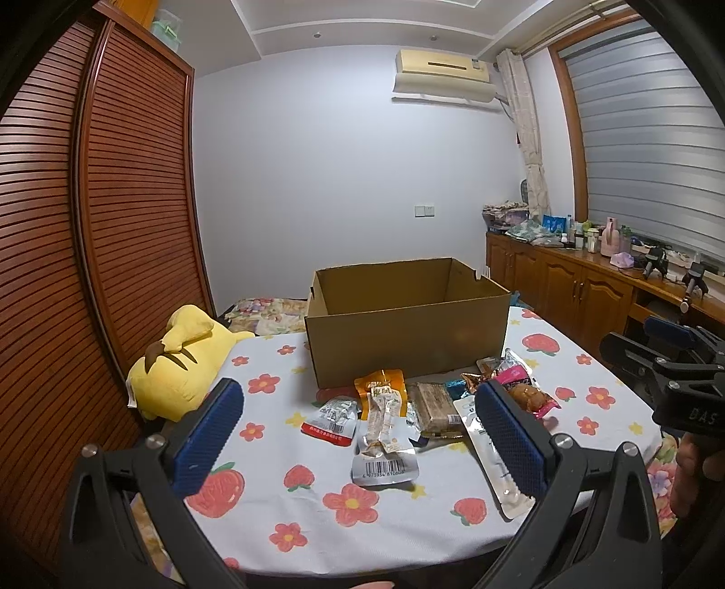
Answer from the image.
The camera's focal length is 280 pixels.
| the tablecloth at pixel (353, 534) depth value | 7.3 inches. |
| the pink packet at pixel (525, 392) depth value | 11.6 inches. |
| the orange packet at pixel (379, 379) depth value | 14.2 inches. |
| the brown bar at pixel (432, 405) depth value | 12.3 inches. |
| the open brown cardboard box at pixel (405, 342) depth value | 15.0 inches. |
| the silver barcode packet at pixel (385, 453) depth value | 10.2 inches. |
